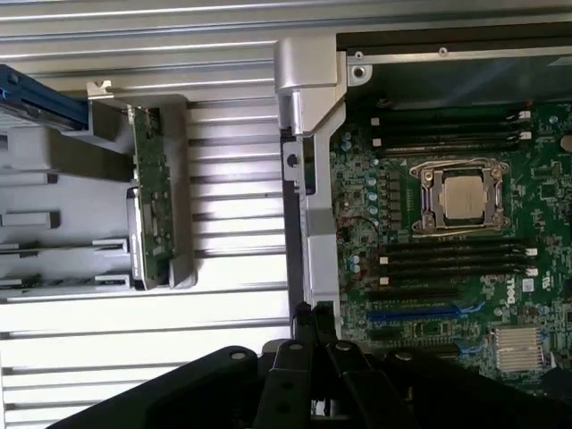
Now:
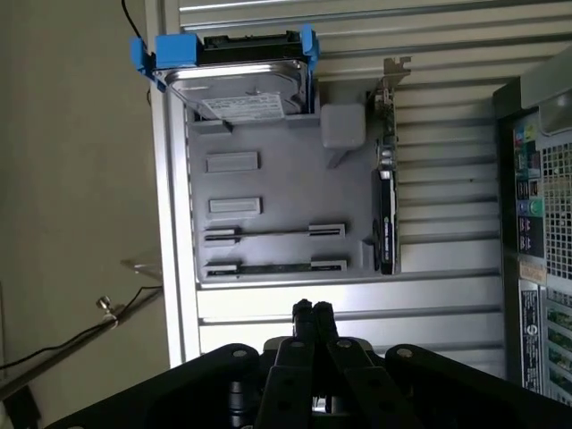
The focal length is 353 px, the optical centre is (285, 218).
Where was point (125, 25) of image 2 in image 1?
hidden
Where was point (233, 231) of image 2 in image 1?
[20, 246]
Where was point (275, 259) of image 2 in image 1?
[69, 273]
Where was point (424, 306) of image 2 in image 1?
[221, 318]
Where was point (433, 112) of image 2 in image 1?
[226, 129]
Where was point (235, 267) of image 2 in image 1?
[21, 282]
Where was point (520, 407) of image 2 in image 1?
on the gripper
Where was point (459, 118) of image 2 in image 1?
[251, 135]
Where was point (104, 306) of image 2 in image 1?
out of view
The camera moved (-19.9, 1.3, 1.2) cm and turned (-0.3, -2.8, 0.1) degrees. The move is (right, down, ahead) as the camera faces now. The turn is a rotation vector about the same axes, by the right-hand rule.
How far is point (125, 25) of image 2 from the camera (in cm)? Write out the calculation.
Same point in image 1: hidden, so can't triangulate
Depth by eye ≈ 124.4 cm
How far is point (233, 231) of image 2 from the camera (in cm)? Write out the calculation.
Same point in image 1: (20, 246)
Lens distortion: small
Corrected for the turn = (20, 246) rotated by (0.3, 2.8, -0.1) degrees = (46, 244)
Parallax in x = 46 - 233 = -187 px
Pixels from centre = 46 - 285 = -239 px
Depth = (focal length × move right - pixels from centre × move ahead) / parallax = (353 × (-19.9) - (-239) × 1.2) / (-187) = (-7024.7 - (-286.8)) / (-187) = -6737.9 / (-187) = 36.0 cm
